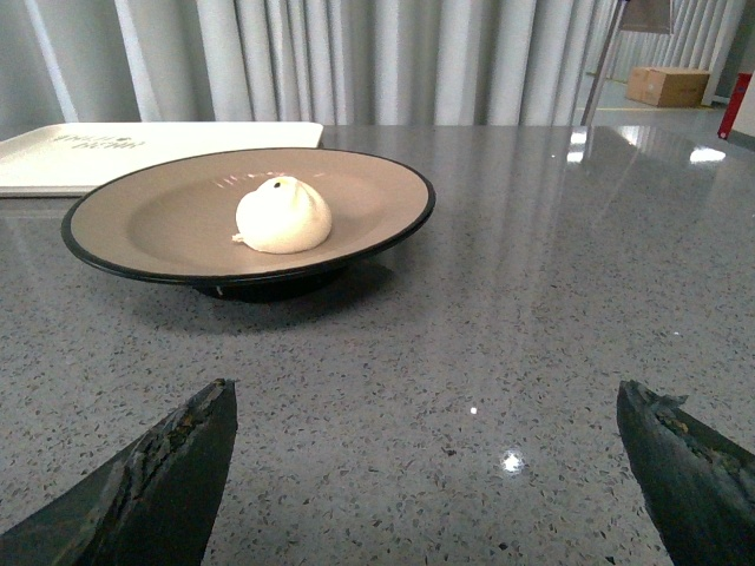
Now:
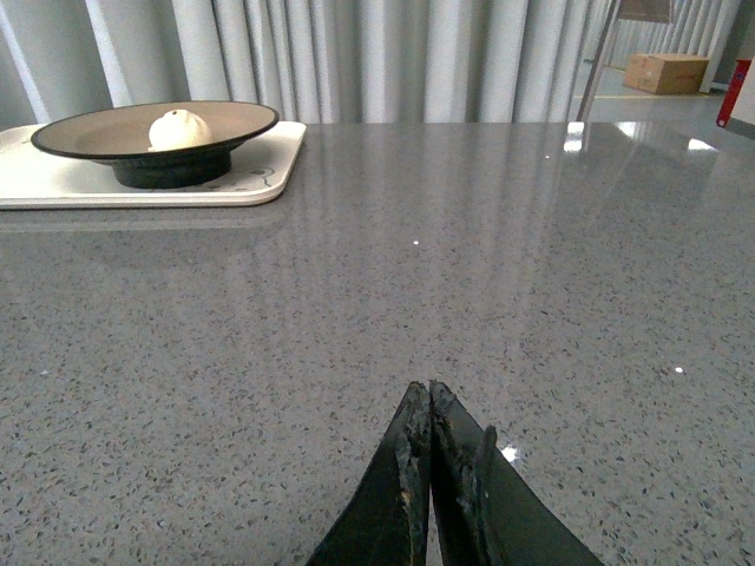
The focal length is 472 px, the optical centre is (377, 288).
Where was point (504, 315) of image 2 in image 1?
[516, 288]
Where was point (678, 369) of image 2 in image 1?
[676, 333]
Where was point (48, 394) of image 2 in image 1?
[109, 345]
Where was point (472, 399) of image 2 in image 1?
[490, 354]
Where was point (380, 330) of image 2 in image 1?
[404, 298]
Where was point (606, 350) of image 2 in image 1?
[611, 317]
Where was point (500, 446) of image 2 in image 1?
[518, 390]
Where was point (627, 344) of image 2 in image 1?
[629, 312]
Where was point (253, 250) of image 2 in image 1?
hidden
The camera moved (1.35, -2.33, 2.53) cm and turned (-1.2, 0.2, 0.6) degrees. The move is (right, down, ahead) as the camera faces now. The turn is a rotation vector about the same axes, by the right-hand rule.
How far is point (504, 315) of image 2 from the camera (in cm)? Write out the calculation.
Same point in image 1: (516, 288)
Lens distortion: small
With the camera's turn undone = (516, 288) rotated by (1.2, -0.2, -0.6) degrees = (514, 277)
Parallax in y = 277 - 315 = -38 px
Pixels from centre = 277 - 288 = -11 px
Depth = (focal length * move down - pixels from centre * move ahead) / parallax = (472 * (-2.33) - (-11) * 2.53) / (-38) = (-1099.76 - (-27.83)) / (-38) = -1071.93 / (-38) = 28.2 cm
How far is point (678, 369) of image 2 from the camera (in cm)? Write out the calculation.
Same point in image 1: (676, 333)
Lens distortion: small
With the camera's turn undone = (676, 333) rotated by (1.2, -0.2, -0.6) degrees = (674, 320)
Parallax in y = 320 - 369 = -49 px
Pixels from centre = 320 - 288 = 32 px
Depth = (focal length * move down - pixels from centre * move ahead) / parallax = (472 * (-2.33) - 32 * 2.53) / (-49) = (-1099.76 - 80.96) / (-49) = -1180.72 / (-49) = 24.1 cm
